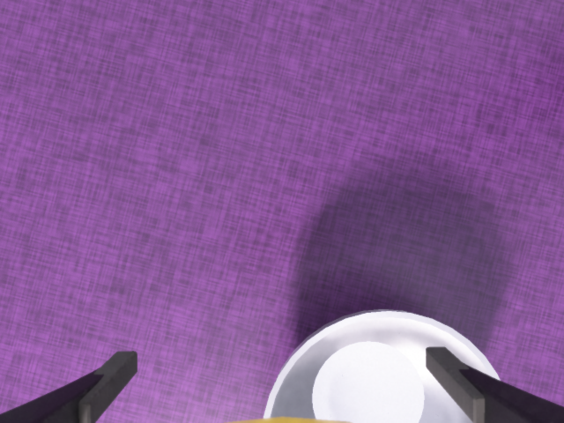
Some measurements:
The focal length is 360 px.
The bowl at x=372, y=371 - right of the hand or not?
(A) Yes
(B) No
A
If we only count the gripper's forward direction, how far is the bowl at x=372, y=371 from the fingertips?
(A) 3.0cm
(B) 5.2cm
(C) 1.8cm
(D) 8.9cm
D
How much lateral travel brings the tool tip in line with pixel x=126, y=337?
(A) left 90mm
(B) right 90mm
A
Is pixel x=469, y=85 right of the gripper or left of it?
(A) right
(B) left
A
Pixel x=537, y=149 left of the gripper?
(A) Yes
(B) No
B
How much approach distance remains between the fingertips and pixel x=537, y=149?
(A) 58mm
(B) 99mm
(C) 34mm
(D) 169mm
B
